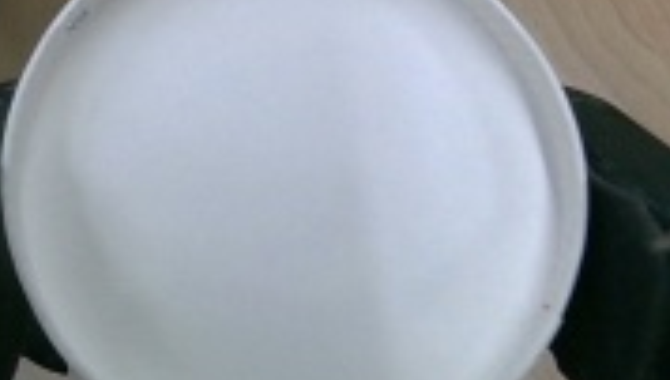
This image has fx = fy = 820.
lens-to-cup near column 284, row 208 distance: 8.0 centimetres
depth at pixel column 348, row 321: 7.9 centimetres
pixel column 513, row 88 camera depth: 8.5 centimetres
pixel column 58, row 284 depth from viewpoint: 7.5 centimetres
pixel column 58, row 208 distance from lens: 7.7 centimetres
